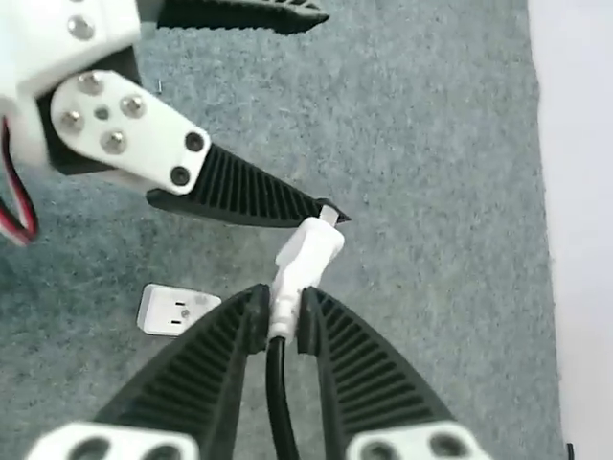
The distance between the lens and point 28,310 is 26 centimeters.
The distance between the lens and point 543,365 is 45 centimeters.
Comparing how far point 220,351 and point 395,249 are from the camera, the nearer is point 220,351.
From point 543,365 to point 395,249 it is 22 centimeters.
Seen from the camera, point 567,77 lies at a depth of 44 centimeters.
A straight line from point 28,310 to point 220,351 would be 23 centimeters long.
